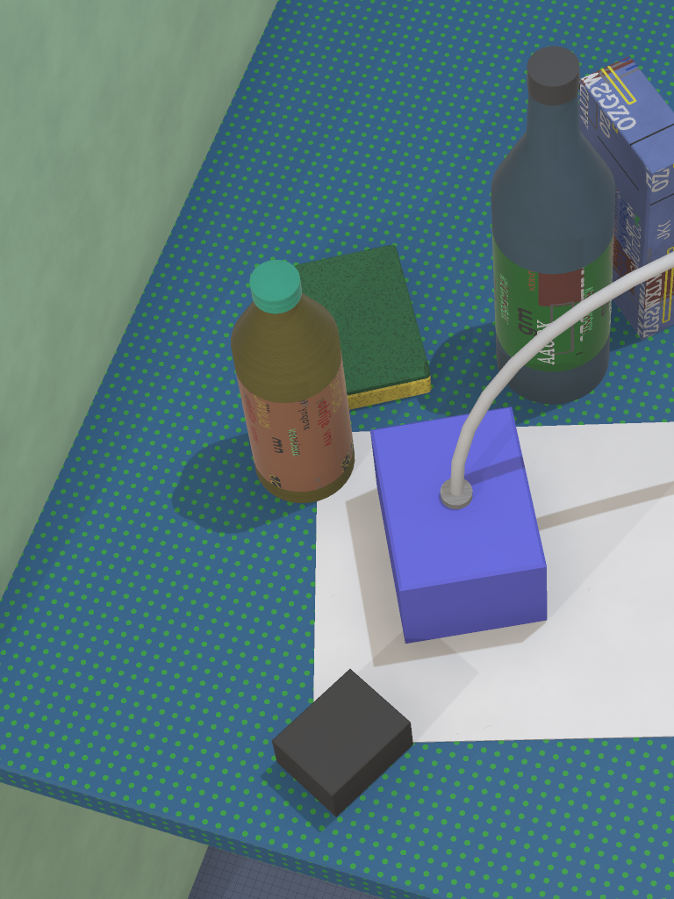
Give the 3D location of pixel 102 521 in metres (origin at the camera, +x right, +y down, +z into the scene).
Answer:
(-0.155, 0.047, 1.597)

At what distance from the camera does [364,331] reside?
1630mm

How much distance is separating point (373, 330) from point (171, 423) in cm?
15.0

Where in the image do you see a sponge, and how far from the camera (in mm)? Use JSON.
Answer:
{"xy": [371, 324], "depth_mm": 1633}

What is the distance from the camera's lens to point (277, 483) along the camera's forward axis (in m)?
1.577

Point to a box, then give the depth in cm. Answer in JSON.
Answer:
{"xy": [343, 742], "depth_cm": 146.3}

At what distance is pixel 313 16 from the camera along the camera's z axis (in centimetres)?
181.2

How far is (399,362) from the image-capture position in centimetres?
161.5

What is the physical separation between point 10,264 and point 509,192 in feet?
0.993

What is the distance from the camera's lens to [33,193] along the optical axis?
1.455 meters

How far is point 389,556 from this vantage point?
1566 millimetres

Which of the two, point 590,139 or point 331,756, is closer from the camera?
point 331,756

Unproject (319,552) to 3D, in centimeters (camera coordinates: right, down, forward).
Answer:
(-1.2, 6.7, 157.1)

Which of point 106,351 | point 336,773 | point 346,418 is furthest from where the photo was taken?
point 106,351

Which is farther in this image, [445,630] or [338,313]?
[338,313]

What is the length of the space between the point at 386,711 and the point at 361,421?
0.234 m

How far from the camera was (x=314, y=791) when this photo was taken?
147.2 cm

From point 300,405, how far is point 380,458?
0.066m

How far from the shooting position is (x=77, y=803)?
1518 millimetres
